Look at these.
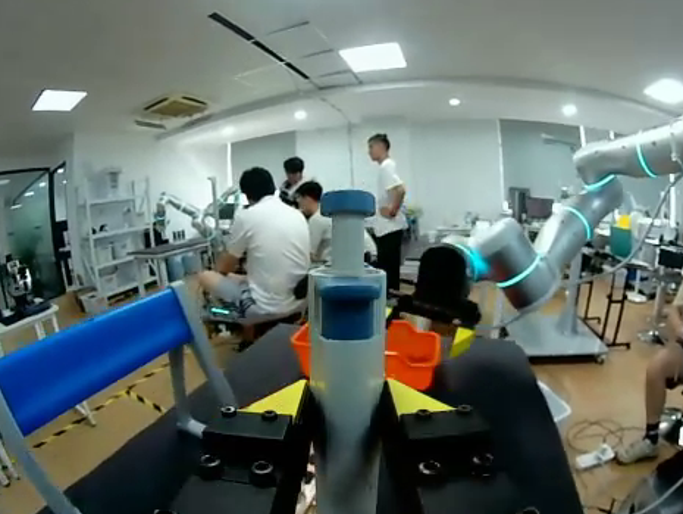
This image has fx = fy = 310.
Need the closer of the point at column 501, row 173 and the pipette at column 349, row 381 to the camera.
the pipette at column 349, row 381
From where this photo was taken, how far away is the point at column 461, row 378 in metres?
0.58 m
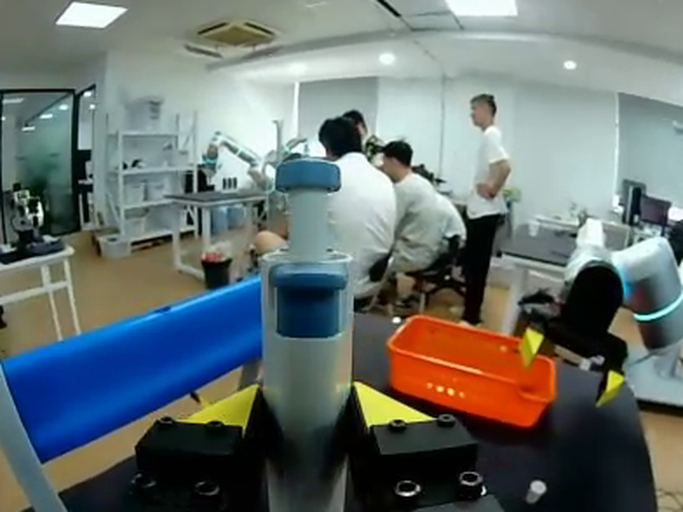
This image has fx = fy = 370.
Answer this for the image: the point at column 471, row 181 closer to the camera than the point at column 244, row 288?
nope
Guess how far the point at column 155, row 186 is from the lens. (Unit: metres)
4.28 m
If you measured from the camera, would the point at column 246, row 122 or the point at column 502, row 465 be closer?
the point at column 502, row 465
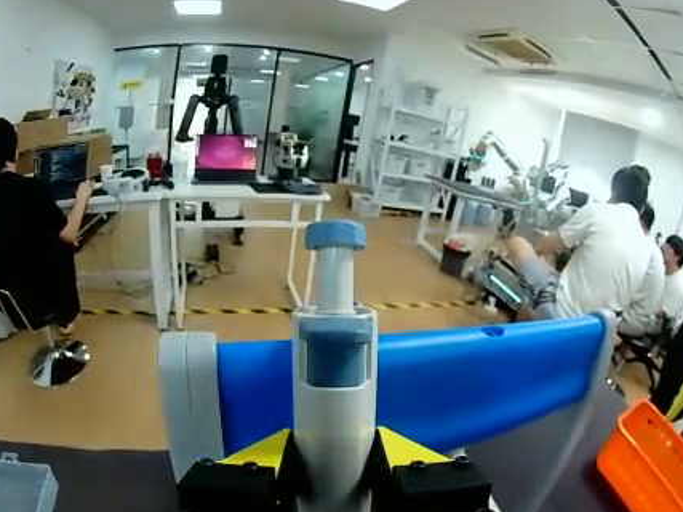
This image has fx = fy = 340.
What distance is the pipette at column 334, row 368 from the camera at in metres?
0.08 m
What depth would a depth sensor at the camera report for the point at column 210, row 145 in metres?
1.75 m
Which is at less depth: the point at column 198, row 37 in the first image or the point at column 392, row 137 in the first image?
the point at column 198, row 37 in the first image
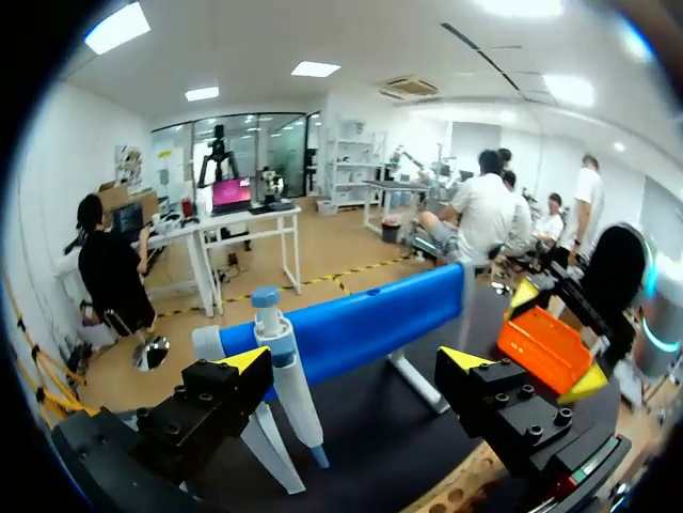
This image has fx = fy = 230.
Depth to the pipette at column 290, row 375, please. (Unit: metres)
0.13 m
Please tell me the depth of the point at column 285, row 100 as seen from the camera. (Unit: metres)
4.21 m
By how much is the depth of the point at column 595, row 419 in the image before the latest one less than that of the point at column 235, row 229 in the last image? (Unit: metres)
2.18 m
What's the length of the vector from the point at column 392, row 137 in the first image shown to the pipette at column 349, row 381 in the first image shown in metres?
5.49 m
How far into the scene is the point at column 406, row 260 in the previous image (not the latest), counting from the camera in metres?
3.12 m
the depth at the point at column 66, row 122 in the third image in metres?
2.46 m
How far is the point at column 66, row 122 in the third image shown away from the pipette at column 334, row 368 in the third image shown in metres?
3.98 m
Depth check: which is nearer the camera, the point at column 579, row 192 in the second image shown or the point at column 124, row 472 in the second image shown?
the point at column 124, row 472 in the second image shown
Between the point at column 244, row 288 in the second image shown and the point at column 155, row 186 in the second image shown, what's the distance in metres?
4.67 m
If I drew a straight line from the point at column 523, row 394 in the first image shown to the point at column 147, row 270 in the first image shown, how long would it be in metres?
5.14 m
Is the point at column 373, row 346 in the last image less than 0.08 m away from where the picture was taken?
nope
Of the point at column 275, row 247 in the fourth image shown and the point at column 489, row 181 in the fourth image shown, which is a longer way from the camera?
the point at column 275, row 247 in the fourth image shown
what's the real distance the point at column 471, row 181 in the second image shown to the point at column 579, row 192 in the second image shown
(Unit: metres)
1.62 m
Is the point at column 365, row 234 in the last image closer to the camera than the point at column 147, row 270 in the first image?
yep
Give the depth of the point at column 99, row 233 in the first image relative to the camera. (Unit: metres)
3.36 m
